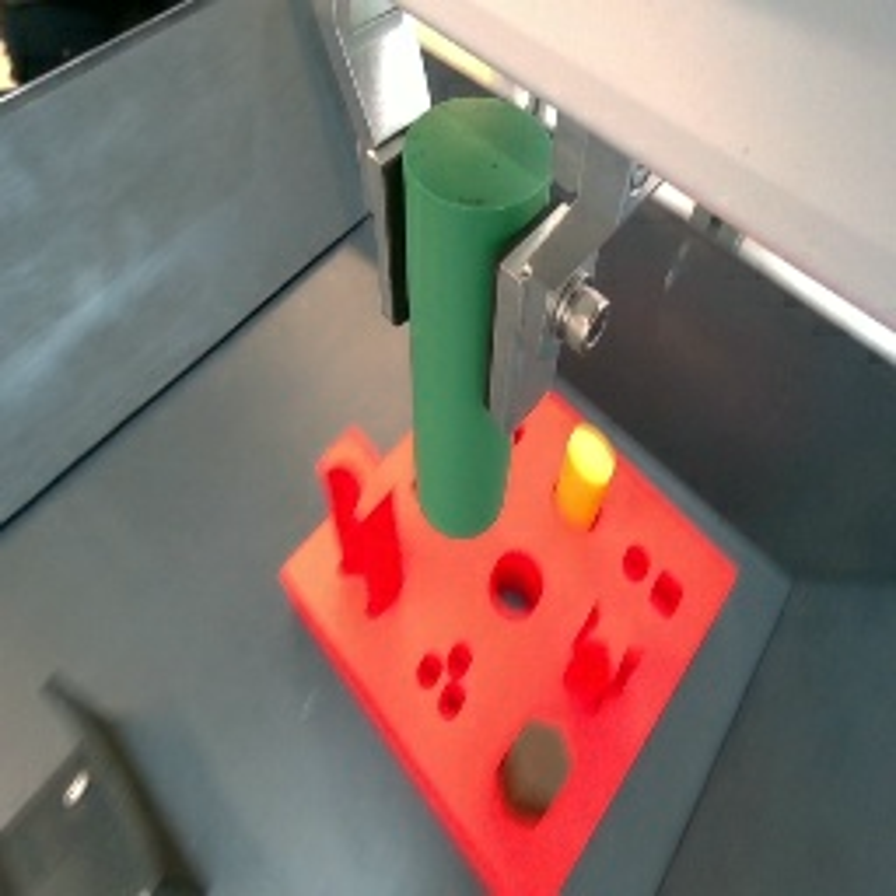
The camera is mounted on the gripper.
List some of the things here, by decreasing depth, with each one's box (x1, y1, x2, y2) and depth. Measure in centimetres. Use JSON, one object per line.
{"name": "yellow cylinder peg", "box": [556, 424, 616, 532], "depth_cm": 36.4}
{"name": "red board with holes", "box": [280, 396, 735, 896], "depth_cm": 36.1}

